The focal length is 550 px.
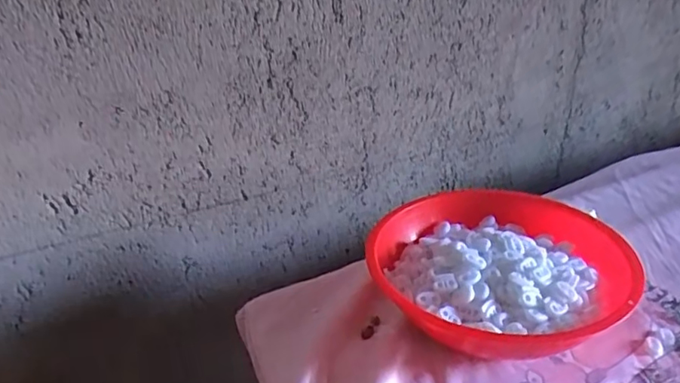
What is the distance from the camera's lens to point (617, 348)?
1.657 ft

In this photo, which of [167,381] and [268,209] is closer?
[268,209]

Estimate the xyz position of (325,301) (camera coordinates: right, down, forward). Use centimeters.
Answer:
(-1.5, 11.7, 58.3)

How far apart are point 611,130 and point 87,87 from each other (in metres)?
0.929

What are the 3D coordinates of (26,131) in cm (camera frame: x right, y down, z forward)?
(-32.8, -6.3, 59.7)

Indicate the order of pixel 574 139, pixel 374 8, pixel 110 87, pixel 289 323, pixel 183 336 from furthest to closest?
pixel 574 139, pixel 183 336, pixel 374 8, pixel 110 87, pixel 289 323

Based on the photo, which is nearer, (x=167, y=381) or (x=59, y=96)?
(x=59, y=96)

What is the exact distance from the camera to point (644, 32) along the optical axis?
1.001 meters

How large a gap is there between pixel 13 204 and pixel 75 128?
0.354 feet

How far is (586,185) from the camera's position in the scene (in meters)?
0.812

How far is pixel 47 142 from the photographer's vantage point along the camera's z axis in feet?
2.004

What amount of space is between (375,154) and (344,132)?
0.074 meters

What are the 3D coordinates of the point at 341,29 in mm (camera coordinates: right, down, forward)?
(2, -210, 721)

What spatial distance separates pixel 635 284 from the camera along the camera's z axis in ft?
1.553

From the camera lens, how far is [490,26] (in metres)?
0.828

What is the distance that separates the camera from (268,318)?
0.567 metres

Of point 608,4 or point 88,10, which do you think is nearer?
point 88,10

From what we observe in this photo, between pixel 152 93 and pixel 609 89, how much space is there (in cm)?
81.1

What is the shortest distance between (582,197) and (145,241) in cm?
59.0

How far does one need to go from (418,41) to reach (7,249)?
57.8 cm

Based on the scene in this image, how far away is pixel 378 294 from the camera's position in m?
0.577

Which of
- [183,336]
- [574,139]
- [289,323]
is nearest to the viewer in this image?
[289,323]

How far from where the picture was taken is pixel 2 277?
651mm
